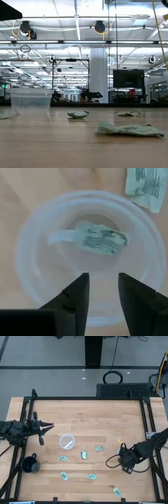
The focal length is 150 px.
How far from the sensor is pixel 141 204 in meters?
0.135

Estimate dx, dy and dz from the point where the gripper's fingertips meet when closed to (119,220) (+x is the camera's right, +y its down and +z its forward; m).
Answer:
(0.020, -0.049, 0.035)

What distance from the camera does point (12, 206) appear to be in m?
0.149

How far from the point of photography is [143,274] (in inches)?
6.26

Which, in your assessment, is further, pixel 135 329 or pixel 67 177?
pixel 67 177

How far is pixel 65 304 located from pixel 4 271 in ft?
0.483

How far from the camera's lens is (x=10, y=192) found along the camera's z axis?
0.473ft

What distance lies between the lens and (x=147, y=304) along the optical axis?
0.204 feet

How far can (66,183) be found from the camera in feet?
0.444

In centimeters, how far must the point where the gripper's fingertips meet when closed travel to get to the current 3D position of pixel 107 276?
6.1

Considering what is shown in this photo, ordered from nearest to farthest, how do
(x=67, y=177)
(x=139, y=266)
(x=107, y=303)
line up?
1. (x=67, y=177)
2. (x=139, y=266)
3. (x=107, y=303)

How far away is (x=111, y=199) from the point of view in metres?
0.135

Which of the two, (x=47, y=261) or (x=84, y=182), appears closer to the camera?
(x=84, y=182)

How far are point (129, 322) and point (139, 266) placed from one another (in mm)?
86

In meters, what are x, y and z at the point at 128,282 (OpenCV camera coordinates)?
(0.026, 0.018, 0.087)

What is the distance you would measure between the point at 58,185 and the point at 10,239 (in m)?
0.077

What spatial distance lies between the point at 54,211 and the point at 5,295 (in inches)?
5.08

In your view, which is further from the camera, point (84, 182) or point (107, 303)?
point (107, 303)

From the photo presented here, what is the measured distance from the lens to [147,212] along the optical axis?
138 mm

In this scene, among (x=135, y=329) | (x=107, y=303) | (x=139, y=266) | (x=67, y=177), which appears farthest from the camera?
(x=107, y=303)

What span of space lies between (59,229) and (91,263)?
0.049 meters

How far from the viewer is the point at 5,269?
18.0cm

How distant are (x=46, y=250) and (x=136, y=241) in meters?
0.095

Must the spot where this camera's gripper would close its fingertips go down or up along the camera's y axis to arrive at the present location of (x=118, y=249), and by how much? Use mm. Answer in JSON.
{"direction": "up", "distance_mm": 21}

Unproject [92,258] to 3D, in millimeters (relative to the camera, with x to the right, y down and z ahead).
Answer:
(9, 7, 161)

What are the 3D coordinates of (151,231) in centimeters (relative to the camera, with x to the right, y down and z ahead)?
(6.5, -2.0, 14.3)

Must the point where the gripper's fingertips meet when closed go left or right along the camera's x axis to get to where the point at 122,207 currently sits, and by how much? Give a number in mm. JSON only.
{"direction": "right", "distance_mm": 21}
